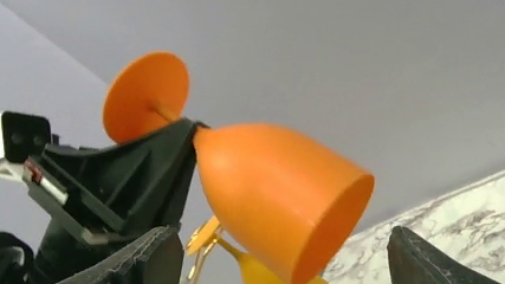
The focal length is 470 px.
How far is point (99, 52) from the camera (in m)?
0.91
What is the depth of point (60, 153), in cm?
32.3
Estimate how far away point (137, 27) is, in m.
0.83
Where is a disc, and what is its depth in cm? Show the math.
Position in the image: (150, 86)
Endpoints: (103, 116), (187, 74)
Size in pixels = √((187 − 103)² + (116 − 74)²) = 94 px
True size ≈ 6.4 cm
Depth = focal length × true size ÷ size in pixels = 470 × 6.4 ÷ 94 = 32.0 cm
